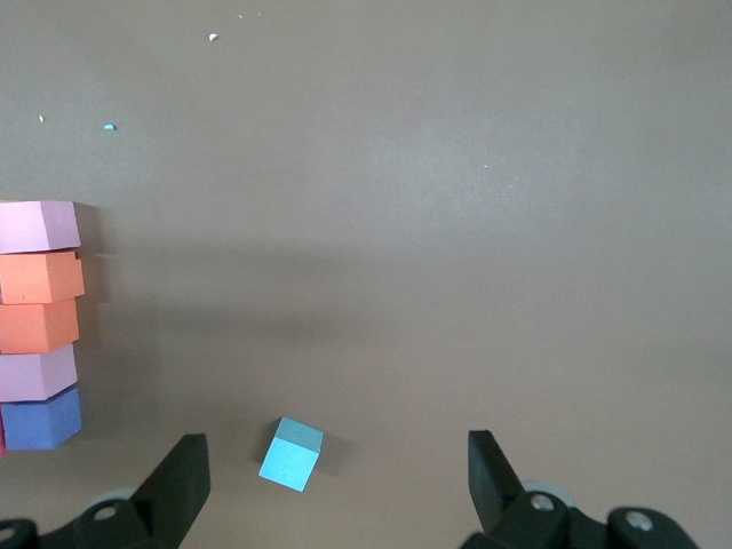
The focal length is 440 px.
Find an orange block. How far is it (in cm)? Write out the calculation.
Position in the image: (49, 277)
Opposite edges: (39, 253), (42, 302)
Apparent span = sqrt((42 - 39)**2 + (302 - 253)**2) = 49 px
True span ~ 5.9 cm
Distance from the camera = focal length * true span / apparent span = 440 * 5.9 / 49 = 53.0 cm
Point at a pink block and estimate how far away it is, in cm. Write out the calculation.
Position in the image: (29, 376)
Opposite edges: (33, 354), (40, 400)
Apparent span = sqrt((40 - 33)**2 + (400 - 354)**2) = 47 px
True span ~ 5.8 cm
Distance from the camera = focal length * true span / apparent span = 440 * 5.8 / 47 = 54.3 cm
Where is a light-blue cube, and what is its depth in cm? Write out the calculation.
Position in the image: (293, 452)
Opposite edges: (270, 445), (314, 463)
Apparent span = sqrt((314 - 270)**2 + (463 - 445)**2) = 48 px
True span ~ 6.1 cm
Distance from the camera = focal length * true span / apparent span = 440 * 6.1 / 48 = 55.9 cm
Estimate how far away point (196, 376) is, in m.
0.606
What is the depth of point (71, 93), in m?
0.553
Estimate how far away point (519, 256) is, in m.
0.580
